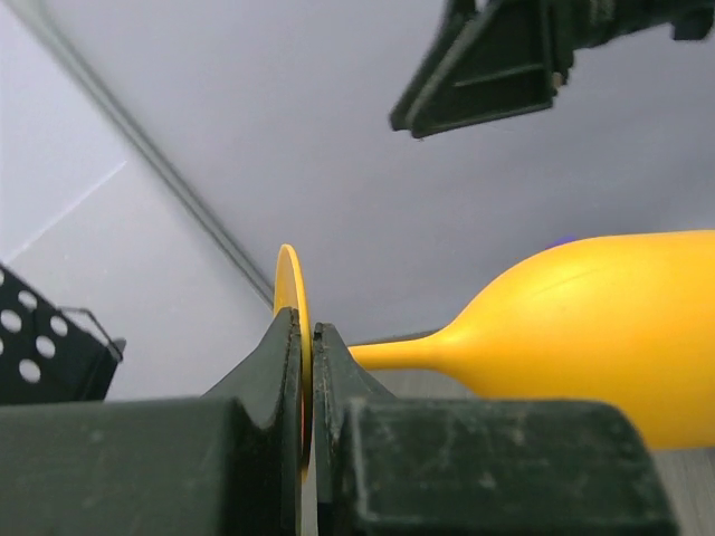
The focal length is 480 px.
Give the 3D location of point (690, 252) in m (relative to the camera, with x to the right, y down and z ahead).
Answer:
(0.108, -0.005, 0.164)

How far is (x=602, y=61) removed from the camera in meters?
0.640

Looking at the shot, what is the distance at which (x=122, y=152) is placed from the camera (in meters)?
0.868

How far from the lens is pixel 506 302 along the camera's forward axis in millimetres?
160

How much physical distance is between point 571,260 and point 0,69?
0.902 metres

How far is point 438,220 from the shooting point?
85.5 cm

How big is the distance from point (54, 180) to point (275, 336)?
2.639 ft

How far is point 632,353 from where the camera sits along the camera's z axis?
0.484 ft

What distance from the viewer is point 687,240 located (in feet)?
0.564

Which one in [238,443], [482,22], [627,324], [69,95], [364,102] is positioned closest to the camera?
[238,443]

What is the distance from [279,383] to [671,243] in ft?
0.484

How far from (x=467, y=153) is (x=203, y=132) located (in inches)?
18.23

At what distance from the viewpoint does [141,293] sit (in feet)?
2.716

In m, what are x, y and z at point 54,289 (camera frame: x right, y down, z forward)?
(-0.466, 0.034, 0.705)

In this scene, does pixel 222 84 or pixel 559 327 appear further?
pixel 222 84

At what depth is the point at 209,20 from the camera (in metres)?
0.723

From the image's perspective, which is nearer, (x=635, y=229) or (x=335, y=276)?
(x=635, y=229)

